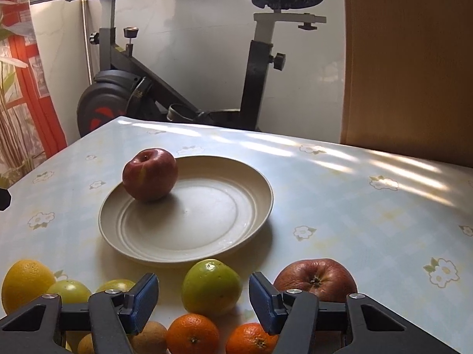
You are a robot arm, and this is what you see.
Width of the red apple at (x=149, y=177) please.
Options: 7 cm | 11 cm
7 cm
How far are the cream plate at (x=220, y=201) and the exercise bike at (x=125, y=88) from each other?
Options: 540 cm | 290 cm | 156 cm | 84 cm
84 cm
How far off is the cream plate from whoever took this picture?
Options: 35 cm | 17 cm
35 cm
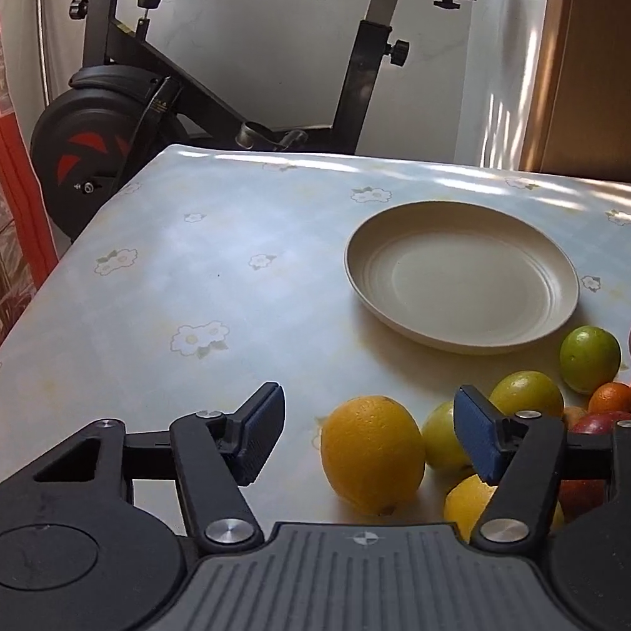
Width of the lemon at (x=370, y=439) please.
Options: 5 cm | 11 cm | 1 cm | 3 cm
5 cm
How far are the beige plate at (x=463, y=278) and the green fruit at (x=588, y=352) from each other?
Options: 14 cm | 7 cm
14 cm
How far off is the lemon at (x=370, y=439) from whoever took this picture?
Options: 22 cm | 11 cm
22 cm
